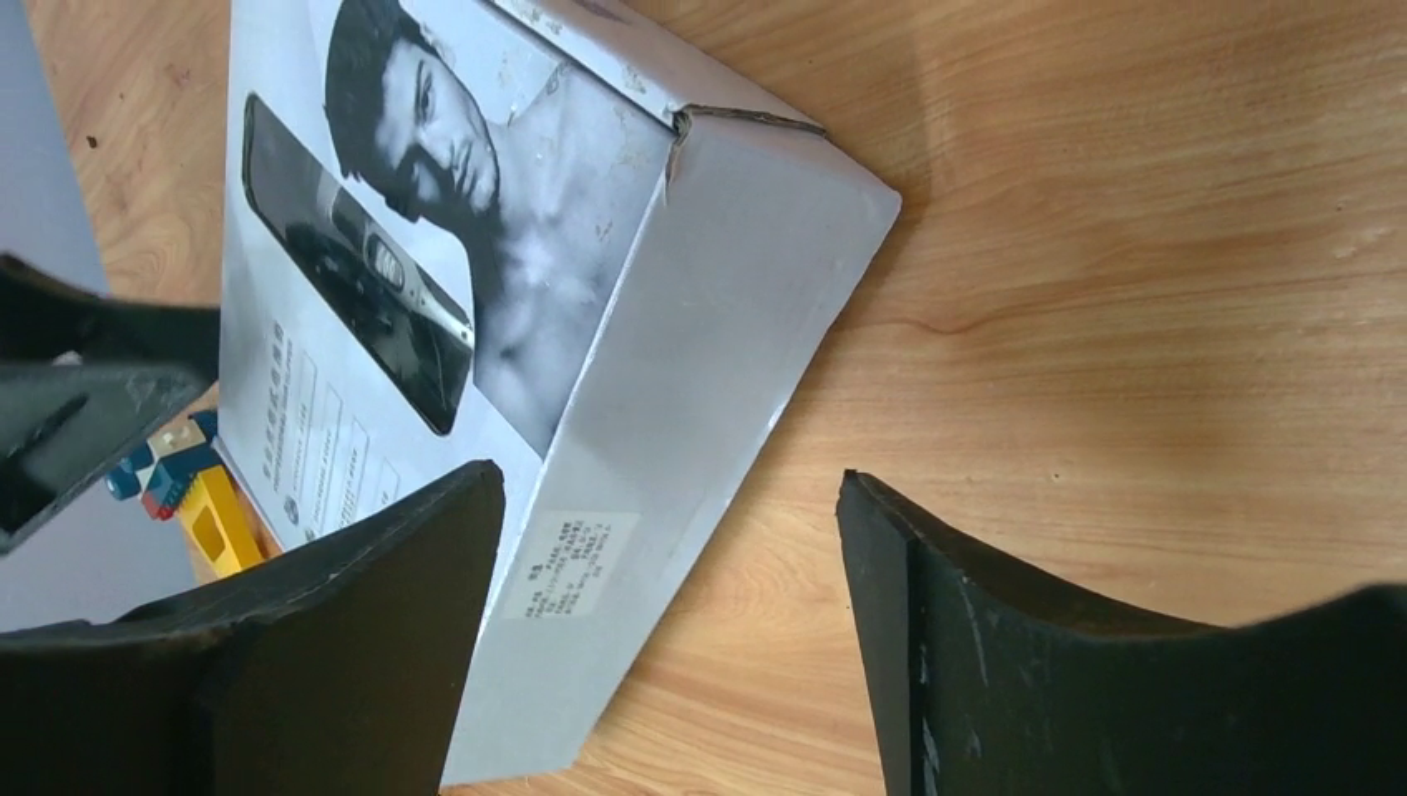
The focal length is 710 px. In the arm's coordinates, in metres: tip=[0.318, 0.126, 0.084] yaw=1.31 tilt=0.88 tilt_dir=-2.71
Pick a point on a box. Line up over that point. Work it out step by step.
Box: pixel (555, 232)
Going straight down, the gripper lands at: (829, 410)
Offset right in the image ≈ -0.037 m
Offset up in the image ≈ 0.051 m
Image right, in the arm's axes = (cos(yaw), sin(yaw)) = (cos(1.31), sin(1.31)) = (0.258, 0.966)
Image up, in the arm's axes = (-sin(yaw), cos(yaw)) = (-0.966, 0.258)
Move = offset right × image right + offset up × image up = -0.037 × (0.258, 0.966) + 0.051 × (-0.966, 0.258) = (-0.059, -0.023) m
Target = tip + move = (0.318, 0.126) + (-0.059, -0.023) = (0.259, 0.103) m
Distance to move = √((-0.059)² + (-0.023)²) = 0.063 m
Lined up already (within 0.02 m)? 0.063 ≥ 0.02, so no
